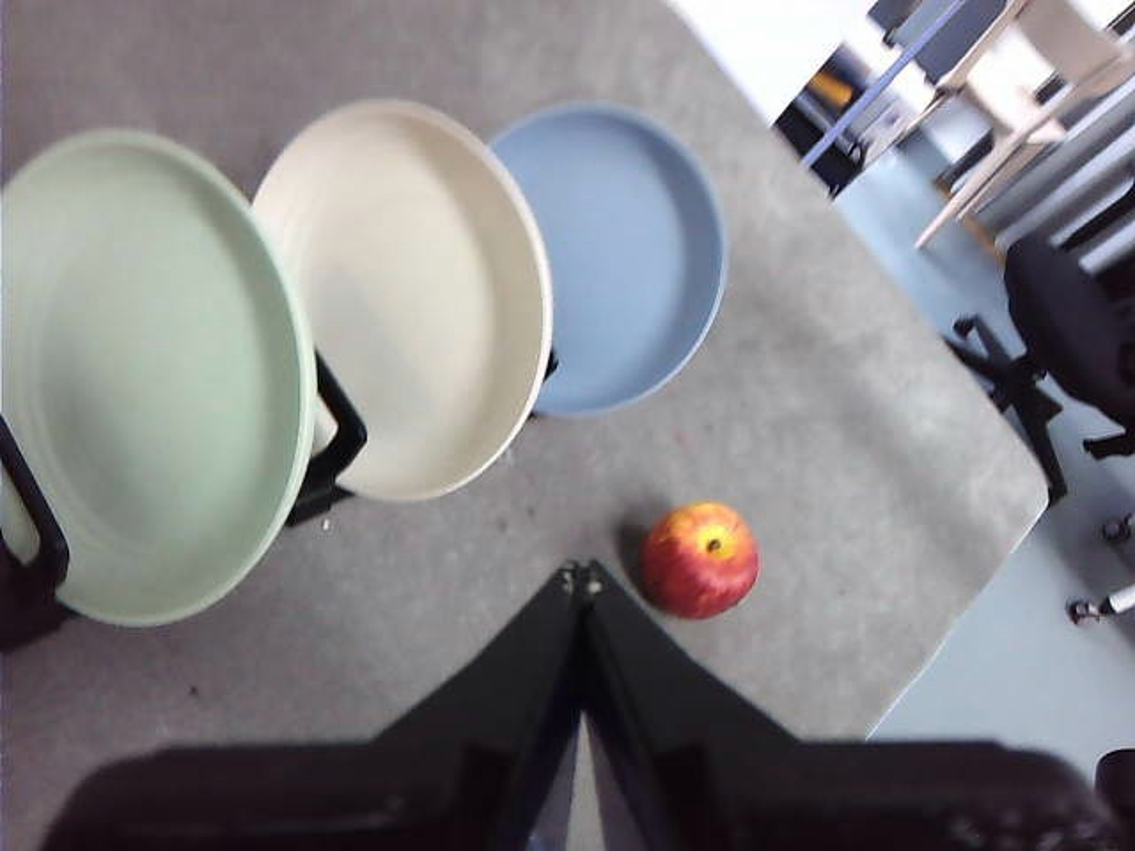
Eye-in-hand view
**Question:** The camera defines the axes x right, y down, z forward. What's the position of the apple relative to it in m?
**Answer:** (0.073, 0.076, 0.494)

